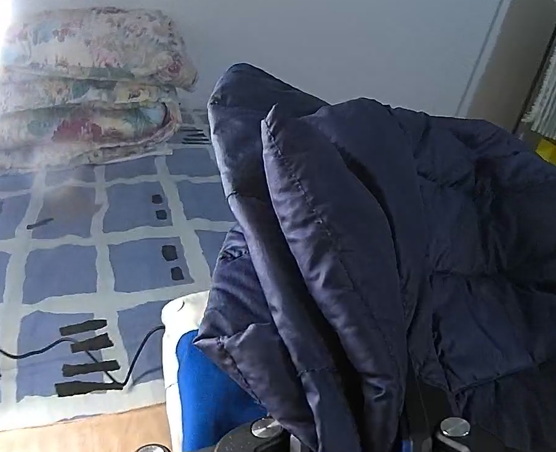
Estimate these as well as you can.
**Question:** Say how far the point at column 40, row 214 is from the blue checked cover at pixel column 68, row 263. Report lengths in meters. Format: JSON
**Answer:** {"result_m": 0.162}

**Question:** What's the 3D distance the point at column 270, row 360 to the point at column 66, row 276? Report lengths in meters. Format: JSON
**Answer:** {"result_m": 0.508}

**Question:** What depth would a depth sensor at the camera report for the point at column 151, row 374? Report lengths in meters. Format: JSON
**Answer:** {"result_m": 0.377}

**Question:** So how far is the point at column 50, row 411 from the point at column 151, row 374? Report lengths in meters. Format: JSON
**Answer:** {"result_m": 0.127}

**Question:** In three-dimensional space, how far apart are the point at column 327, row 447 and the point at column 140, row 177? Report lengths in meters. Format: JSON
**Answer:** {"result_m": 0.772}

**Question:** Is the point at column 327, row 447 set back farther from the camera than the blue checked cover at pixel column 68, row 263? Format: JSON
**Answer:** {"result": false}

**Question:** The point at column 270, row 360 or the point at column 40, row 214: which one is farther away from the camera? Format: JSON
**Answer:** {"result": "point at column 40, row 214"}

